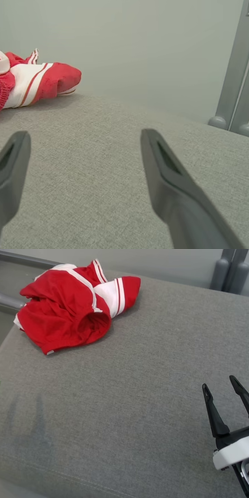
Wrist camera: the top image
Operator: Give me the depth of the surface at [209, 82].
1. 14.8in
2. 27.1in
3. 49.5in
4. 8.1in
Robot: 2
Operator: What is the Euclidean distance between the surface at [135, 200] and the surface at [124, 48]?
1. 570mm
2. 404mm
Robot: 1
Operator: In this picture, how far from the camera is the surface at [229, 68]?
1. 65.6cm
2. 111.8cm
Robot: 1
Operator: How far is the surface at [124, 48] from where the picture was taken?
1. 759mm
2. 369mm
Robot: 1
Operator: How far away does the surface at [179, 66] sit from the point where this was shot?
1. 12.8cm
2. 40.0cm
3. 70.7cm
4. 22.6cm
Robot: 3
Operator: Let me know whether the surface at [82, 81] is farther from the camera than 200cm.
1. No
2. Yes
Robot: 1
